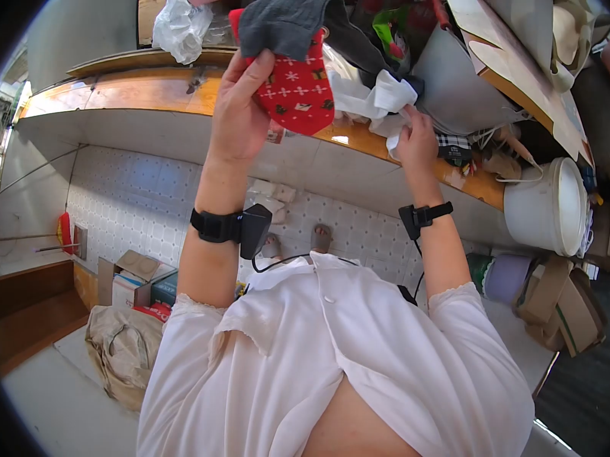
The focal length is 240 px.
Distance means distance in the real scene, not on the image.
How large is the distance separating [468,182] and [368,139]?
30.1 centimetres

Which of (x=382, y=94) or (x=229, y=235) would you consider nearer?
(x=229, y=235)

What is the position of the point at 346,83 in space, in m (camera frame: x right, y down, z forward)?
(0.078, -0.291, 0.399)

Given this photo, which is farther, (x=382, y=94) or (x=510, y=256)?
(x=510, y=256)

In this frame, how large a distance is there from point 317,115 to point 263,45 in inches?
3.74

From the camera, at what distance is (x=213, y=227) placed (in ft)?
0.872

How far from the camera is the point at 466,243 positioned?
1.480 meters

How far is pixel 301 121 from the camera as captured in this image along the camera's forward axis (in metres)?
0.236

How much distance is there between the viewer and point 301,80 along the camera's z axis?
18.9 cm

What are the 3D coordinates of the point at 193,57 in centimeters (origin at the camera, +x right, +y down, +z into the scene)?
(-25.2, -36.9, 36.5)

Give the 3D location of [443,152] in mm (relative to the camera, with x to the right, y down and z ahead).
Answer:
(337, -190, 483)

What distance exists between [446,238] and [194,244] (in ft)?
1.299

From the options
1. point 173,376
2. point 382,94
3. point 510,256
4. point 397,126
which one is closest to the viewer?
point 173,376

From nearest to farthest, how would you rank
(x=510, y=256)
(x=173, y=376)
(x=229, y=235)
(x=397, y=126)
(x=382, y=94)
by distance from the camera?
(x=173, y=376)
(x=229, y=235)
(x=382, y=94)
(x=397, y=126)
(x=510, y=256)

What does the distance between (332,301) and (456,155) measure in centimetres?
47.7

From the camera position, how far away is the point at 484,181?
49.4 centimetres

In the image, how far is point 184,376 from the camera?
0.170m

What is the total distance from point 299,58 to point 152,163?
1661 millimetres

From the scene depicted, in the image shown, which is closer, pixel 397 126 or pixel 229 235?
pixel 229 235

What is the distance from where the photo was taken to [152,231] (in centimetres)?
140.1

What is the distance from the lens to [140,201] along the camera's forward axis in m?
1.366

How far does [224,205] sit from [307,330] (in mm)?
173

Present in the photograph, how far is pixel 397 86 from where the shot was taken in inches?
13.74
